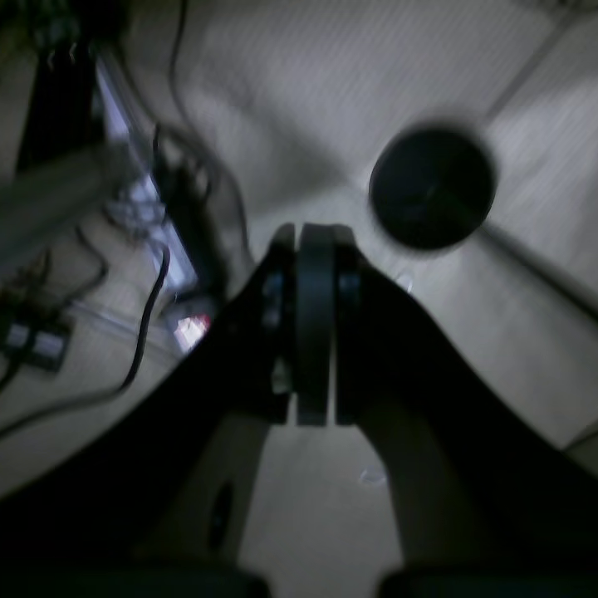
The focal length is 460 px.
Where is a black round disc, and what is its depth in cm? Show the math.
Pixel: (432, 187)
Endpoints: (431, 126), (431, 250)
Size in the image = 250 − 126 = 124 px
Real size ≈ 20.7 cm
Depth = focal length × real size ÷ size in the image = 460 × 20.7 ÷ 124 = 76.8 cm
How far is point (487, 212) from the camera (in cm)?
79.7
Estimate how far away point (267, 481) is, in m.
1.036
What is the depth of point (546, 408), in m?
1.042
